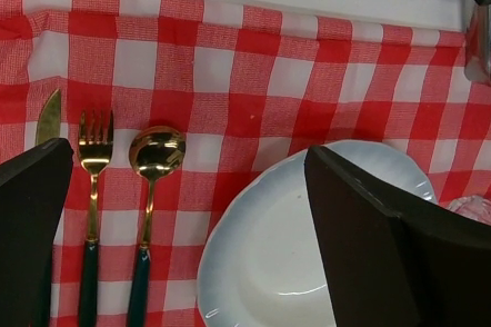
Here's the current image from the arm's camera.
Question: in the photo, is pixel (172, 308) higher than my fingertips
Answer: no

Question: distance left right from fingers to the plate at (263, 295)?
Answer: 5.7 centimeters right

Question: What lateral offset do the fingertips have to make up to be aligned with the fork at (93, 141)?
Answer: 6.9 centimeters left

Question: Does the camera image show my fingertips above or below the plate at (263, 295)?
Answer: above

